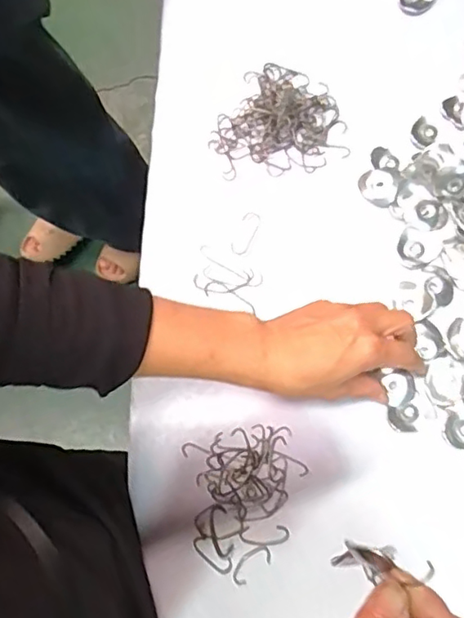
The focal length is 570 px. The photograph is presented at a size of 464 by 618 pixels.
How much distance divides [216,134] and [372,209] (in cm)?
15.6

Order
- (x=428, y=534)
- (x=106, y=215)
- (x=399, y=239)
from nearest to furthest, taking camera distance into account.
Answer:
1. (x=428, y=534)
2. (x=399, y=239)
3. (x=106, y=215)

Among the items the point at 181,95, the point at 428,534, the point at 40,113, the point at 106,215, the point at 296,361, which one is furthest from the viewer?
the point at 106,215

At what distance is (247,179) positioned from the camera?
0.509m

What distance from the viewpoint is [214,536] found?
16.60 inches

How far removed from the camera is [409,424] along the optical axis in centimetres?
43.3

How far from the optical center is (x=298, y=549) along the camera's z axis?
0.415 m

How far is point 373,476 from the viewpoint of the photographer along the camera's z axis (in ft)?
1.394

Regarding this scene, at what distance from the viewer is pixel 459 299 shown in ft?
1.512

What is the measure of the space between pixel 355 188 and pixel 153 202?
17.6 centimetres

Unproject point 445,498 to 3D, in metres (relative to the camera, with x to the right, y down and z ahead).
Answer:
(0.159, 0.142, 0.418)

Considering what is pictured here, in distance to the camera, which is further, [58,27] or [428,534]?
[58,27]

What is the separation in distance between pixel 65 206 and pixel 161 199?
568 millimetres

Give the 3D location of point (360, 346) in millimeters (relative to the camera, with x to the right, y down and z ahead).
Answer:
(85, 25, 374)

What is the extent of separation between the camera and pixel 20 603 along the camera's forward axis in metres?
0.286

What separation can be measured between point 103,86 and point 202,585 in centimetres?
146.5

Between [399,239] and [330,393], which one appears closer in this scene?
[330,393]

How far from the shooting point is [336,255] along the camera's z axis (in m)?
0.480

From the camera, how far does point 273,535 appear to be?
0.419 m

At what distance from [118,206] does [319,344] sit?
720 millimetres

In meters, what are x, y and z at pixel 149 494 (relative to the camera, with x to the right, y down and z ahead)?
(-0.061, 0.139, 0.430)

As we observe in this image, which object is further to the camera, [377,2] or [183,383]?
[377,2]

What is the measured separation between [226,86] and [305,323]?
27.1 centimetres
